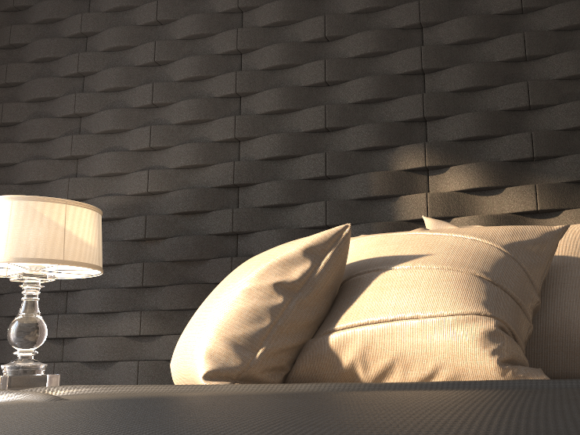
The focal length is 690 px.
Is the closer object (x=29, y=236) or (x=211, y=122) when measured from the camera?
(x=29, y=236)

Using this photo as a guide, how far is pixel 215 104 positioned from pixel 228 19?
15.7 inches

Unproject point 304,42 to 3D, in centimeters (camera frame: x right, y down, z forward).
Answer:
(6, -74, 289)

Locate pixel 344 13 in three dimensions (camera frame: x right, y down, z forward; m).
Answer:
(0.23, -0.85, 2.84)

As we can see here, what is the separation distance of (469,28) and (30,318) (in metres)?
1.91

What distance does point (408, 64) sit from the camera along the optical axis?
106 inches

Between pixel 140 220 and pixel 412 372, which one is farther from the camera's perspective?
pixel 140 220

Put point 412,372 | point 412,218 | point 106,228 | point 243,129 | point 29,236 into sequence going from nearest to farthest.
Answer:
point 412,372 < point 29,236 < point 412,218 < point 243,129 < point 106,228

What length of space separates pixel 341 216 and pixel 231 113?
2.30 ft

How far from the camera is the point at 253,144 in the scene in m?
2.89

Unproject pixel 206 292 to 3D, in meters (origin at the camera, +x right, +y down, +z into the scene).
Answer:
(-0.33, 0.30, 2.83)

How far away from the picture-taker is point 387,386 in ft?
3.76

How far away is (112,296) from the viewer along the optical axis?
2.98 m

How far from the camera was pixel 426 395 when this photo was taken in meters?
0.99

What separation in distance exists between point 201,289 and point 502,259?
156cm

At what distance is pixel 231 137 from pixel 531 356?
167 cm

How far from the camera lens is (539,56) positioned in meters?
2.51

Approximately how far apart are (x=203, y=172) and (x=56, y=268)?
0.68 m

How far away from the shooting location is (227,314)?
1.54 meters

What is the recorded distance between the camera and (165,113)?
310 centimetres

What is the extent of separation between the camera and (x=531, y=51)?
2502mm

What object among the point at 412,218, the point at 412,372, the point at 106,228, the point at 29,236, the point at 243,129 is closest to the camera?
the point at 412,372
